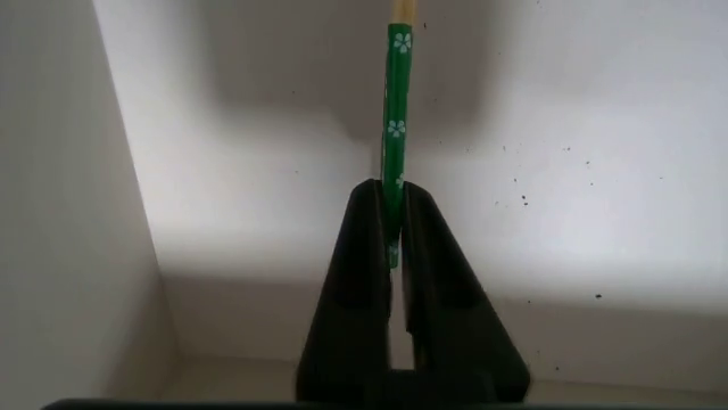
From the look of it, the surface at (597,393) is 207 millimetres from the camera.
From the look of it, the surface at (592,339) is 200 millimetres from the camera.
From the look of it, the surface at (573,346) is 202 millimetres from the camera.
